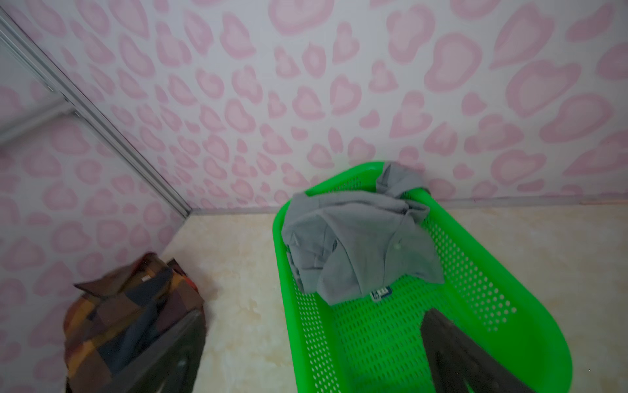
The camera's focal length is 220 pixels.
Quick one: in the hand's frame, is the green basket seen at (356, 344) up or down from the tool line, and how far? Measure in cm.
The gripper should go 25.3 centimeters down.
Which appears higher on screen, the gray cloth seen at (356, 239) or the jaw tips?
In the picture, the gray cloth seen at (356, 239) appears higher than the jaw tips.
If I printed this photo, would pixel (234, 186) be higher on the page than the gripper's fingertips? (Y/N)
Y.
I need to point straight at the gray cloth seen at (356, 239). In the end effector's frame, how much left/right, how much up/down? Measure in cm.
It's 6.8 centimeters right and 10.7 centimeters down.
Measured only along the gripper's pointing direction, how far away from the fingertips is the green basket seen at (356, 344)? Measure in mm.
Estimated 144 millimeters.
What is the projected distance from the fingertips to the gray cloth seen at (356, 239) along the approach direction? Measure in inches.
7.8 inches in the pointing direction.
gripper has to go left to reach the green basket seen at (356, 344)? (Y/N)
N
